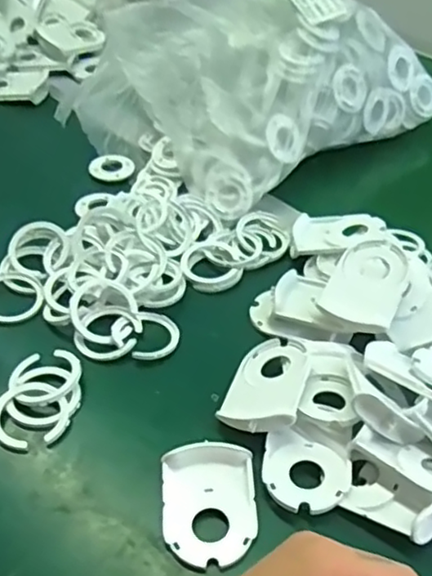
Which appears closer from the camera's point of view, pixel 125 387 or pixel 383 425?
pixel 383 425

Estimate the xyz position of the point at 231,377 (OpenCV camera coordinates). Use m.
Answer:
(0.012, 0.068, 0.476)

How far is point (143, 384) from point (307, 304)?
0.147 metres

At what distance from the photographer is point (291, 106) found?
65.3cm

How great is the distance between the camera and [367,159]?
0.756m

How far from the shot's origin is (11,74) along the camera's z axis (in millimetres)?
851

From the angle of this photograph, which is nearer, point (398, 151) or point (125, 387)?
point (125, 387)

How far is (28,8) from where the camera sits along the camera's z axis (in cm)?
92.1

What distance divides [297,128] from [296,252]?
14.6 cm

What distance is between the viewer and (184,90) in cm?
65.4

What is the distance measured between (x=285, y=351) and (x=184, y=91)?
0.981 ft

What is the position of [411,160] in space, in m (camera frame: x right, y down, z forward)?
(0.236, -0.149, 0.788)

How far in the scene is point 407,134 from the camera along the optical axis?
2.499ft

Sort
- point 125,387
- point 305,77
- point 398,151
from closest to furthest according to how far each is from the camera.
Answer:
1. point 125,387
2. point 305,77
3. point 398,151

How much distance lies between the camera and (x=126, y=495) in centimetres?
40.6

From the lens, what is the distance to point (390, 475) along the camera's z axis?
402 millimetres

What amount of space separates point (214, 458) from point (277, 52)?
0.429 m

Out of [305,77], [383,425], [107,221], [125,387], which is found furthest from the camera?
[305,77]

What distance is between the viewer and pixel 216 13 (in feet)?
2.304

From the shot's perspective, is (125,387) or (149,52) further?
(149,52)

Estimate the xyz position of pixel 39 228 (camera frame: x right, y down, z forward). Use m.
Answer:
(-0.151, -0.048, 0.587)

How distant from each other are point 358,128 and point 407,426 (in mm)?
396

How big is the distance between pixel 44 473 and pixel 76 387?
0.069 m
